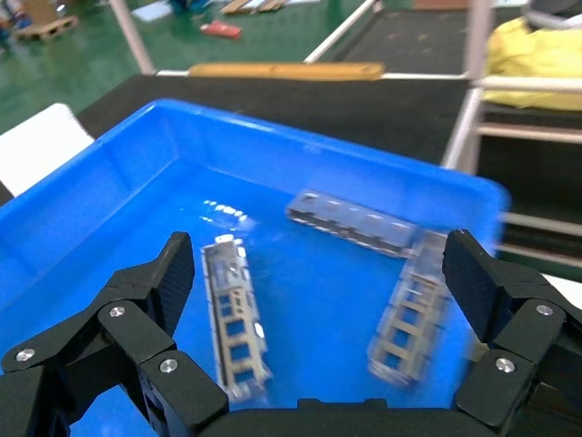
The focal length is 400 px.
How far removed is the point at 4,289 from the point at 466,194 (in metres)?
0.393

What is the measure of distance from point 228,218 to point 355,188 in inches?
5.04

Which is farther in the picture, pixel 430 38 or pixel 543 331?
pixel 430 38

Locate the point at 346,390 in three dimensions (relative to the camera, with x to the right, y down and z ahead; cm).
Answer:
(3.7, 11.6, 26.4)

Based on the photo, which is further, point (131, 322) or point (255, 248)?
point (255, 248)

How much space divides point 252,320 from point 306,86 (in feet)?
1.472

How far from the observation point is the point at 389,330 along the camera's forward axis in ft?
0.904

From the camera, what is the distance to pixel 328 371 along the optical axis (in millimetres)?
276

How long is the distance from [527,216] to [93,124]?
106.1 centimetres

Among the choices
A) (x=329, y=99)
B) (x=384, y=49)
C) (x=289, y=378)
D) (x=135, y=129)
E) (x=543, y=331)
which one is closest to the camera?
(x=543, y=331)

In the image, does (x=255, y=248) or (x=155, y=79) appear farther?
(x=155, y=79)

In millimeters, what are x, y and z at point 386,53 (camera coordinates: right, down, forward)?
(289, -497, 1191)

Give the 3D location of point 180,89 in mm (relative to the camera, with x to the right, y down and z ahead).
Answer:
(-201, -234, 724)

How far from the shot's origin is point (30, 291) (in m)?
0.356

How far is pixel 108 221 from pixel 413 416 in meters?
0.401

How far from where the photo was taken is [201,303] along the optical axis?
331 mm

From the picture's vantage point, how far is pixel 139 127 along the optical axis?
418 mm

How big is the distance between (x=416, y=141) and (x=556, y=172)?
92.5 cm

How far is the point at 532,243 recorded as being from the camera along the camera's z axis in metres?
1.023

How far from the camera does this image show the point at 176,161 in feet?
1.539

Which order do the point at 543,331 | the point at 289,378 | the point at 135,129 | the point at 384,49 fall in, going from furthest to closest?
1. the point at 384,49
2. the point at 135,129
3. the point at 289,378
4. the point at 543,331

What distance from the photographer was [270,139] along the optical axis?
14.74 inches

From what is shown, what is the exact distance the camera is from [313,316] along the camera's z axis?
0.310 m
